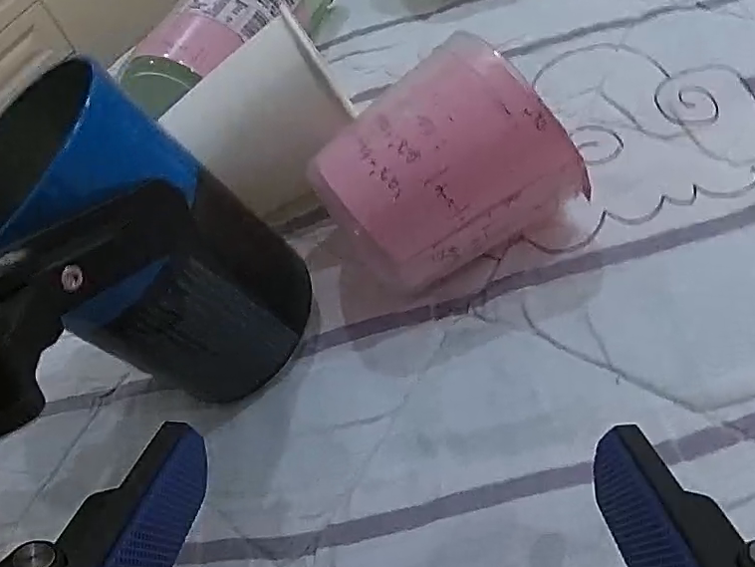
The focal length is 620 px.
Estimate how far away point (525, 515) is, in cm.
14.8
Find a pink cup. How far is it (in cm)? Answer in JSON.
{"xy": [460, 155], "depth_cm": 16.8}
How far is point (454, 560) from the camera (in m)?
0.146
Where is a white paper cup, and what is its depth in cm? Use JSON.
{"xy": [267, 106], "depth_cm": 20.4}
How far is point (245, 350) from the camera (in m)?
0.180
